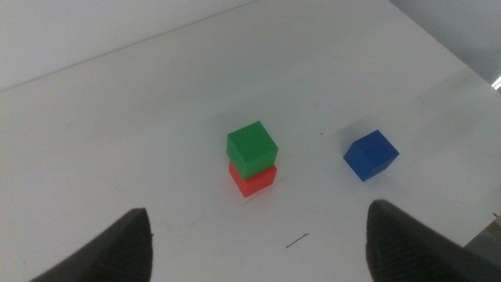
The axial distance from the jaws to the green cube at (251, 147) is 31.3 cm.
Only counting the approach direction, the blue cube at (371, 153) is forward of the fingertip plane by 37.5 cm.
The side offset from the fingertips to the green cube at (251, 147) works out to 0.2 cm to the left.
